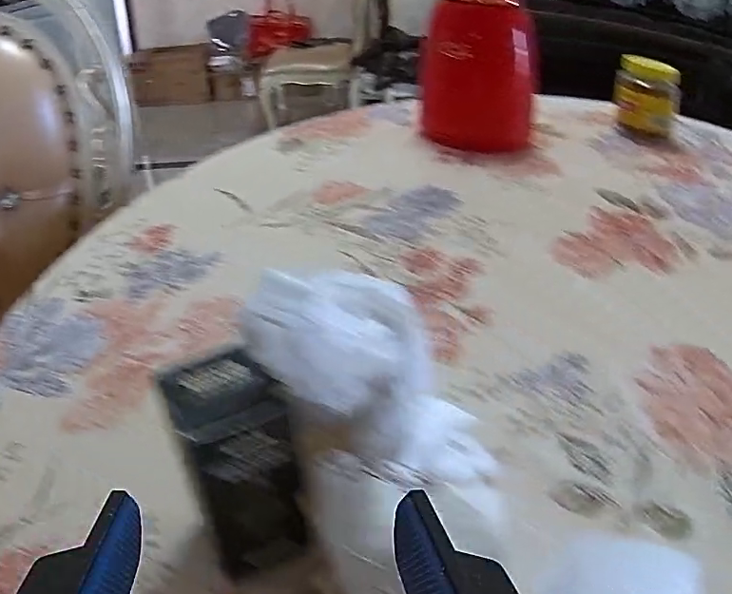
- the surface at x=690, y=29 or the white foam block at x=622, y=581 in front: The white foam block at x=622, y=581
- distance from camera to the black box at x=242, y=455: 18.0 cm
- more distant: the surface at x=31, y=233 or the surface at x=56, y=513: The surface at x=31, y=233
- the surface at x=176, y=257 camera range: 43.3 cm
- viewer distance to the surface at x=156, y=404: 29.8 cm
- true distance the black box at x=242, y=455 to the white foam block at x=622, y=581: 12.8 cm
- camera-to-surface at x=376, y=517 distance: 18.5 cm
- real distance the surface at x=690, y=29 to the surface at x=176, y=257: 252.0 cm
